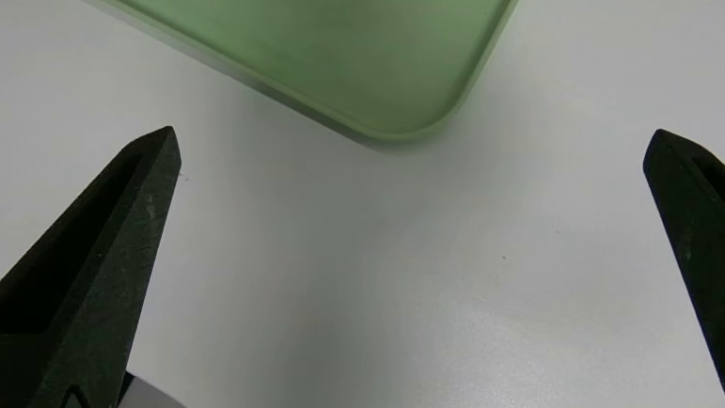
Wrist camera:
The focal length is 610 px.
camera range to pixel (111, 148) (inches):
11.2
measured depth of pixel (391, 265) (inches):
10.8
estimated depth of pixel (484, 141) (inches):
10.9
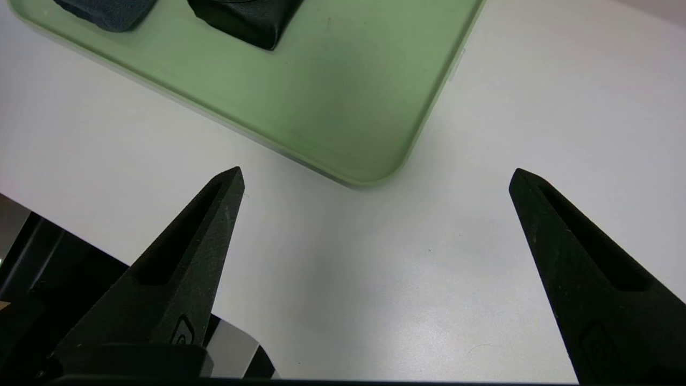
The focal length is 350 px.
camera range to pixel (255, 163) (inches):
11.3
measured depth of pixel (414, 308) (inches):
10.5
estimated depth of pixel (557, 296) (inches):
3.4
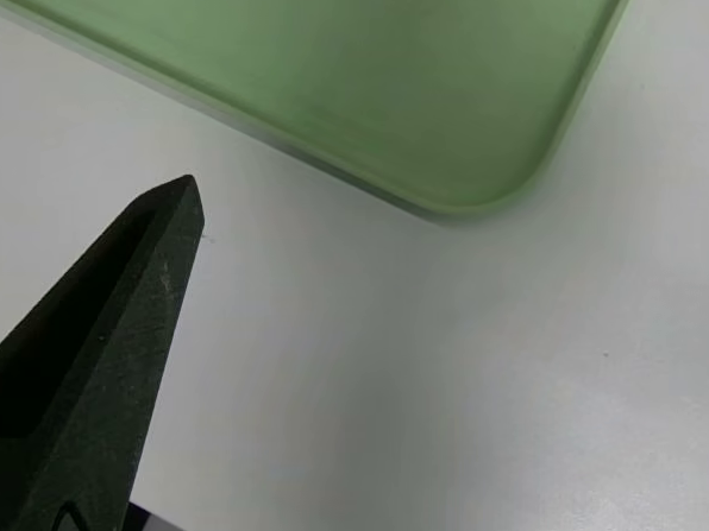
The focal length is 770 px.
camera range to pixel (540, 323) (inches):
10.7
measured depth of pixel (577, 252) (inches):
10.6
estimated depth of pixel (347, 320) (inches):
11.1
